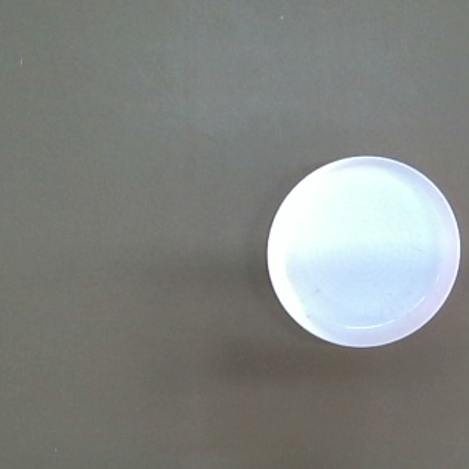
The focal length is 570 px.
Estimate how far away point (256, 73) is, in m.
0.527
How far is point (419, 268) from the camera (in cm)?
56.4
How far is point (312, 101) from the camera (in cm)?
53.3
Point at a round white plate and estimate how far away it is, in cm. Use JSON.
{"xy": [364, 244], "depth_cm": 55.9}
